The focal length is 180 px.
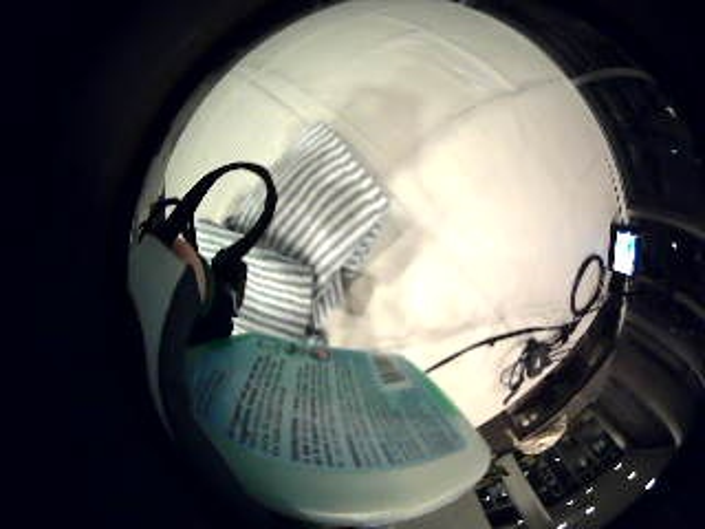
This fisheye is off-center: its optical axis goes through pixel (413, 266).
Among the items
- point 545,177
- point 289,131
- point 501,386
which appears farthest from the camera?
point 501,386

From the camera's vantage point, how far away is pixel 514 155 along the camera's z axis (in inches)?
7.94

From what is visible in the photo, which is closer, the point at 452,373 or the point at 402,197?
the point at 402,197

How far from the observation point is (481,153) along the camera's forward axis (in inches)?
7.67

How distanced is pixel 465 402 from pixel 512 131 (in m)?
0.525

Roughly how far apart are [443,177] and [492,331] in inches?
9.30

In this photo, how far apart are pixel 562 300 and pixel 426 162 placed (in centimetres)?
36.3

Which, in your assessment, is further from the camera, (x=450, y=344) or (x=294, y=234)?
(x=450, y=344)

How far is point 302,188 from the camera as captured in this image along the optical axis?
6.38 inches

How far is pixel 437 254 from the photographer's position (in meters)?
0.215

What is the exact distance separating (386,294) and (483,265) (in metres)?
0.131

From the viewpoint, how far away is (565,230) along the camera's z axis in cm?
24.4

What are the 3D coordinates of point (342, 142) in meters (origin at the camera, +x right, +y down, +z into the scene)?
(-0.081, -0.142, 0.163)

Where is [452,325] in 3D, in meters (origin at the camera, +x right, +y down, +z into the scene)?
(0.055, 0.082, 0.241)

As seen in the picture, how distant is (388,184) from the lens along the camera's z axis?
189 mm

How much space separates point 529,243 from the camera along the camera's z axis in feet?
0.772

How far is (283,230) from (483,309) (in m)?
0.280

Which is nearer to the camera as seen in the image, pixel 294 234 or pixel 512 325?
pixel 294 234

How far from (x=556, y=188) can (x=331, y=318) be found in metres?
0.401

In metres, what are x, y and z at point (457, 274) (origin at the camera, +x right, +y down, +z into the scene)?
(0.055, 0.010, 0.225)

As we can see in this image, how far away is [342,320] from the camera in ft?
0.698

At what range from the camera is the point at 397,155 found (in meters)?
0.183

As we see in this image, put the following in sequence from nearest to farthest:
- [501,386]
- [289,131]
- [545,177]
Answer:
1. [289,131]
2. [545,177]
3. [501,386]
